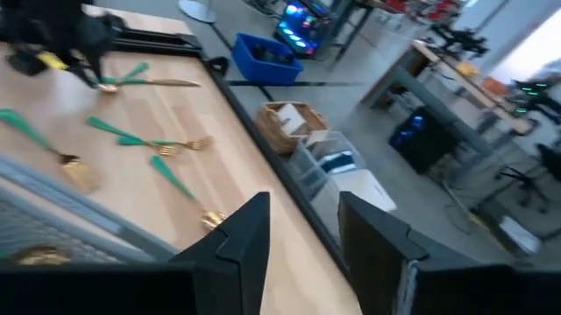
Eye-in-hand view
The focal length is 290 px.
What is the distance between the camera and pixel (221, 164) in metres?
0.57 m
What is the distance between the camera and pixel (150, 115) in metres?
0.57 m
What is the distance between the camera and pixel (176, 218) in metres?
0.46 m
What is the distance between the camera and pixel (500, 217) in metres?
2.60 m
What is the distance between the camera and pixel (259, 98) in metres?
2.38 m
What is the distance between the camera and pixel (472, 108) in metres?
2.96 m
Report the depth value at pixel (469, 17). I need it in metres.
3.86 m
